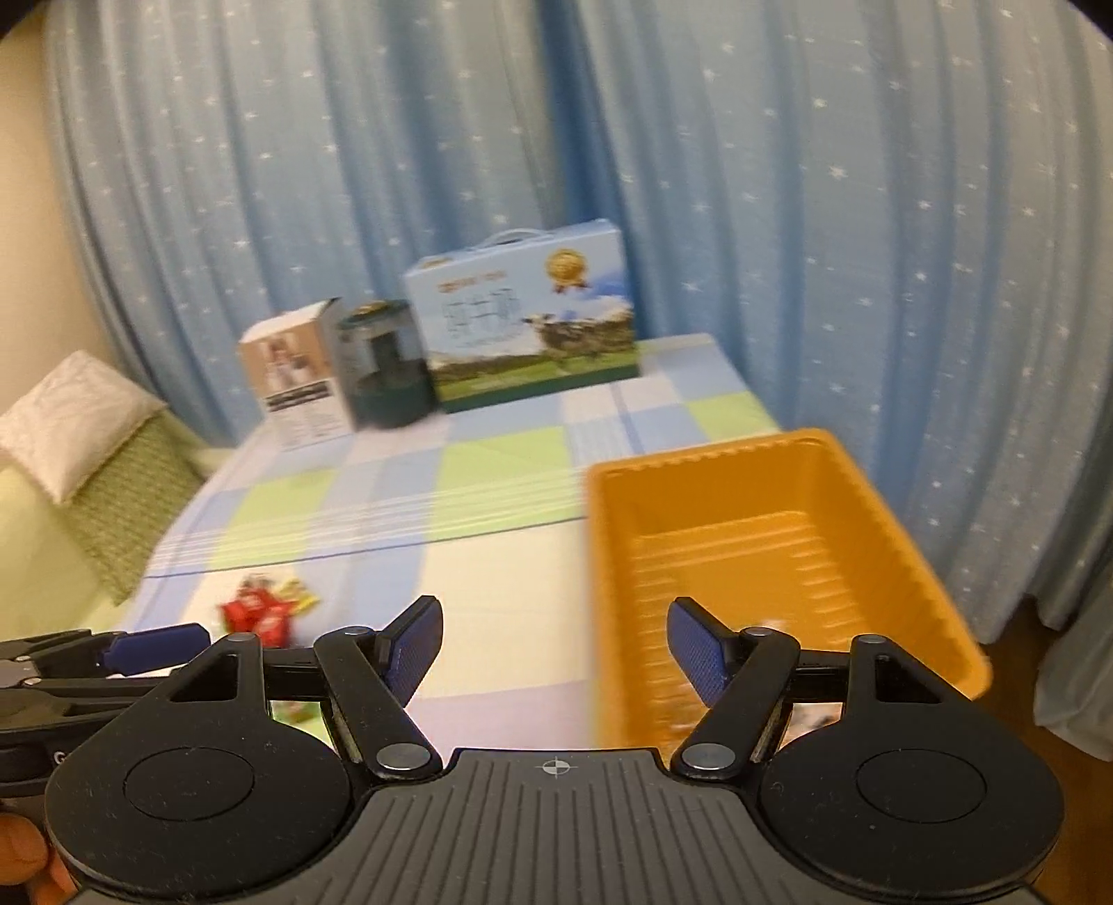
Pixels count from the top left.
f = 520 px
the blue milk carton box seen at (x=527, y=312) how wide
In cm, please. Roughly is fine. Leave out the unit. 27
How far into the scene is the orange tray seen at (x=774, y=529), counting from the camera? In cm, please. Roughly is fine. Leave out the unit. 42
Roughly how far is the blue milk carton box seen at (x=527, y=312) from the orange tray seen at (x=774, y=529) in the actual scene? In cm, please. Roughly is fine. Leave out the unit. 41
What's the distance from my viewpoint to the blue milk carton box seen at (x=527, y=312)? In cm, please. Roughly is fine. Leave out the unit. 64
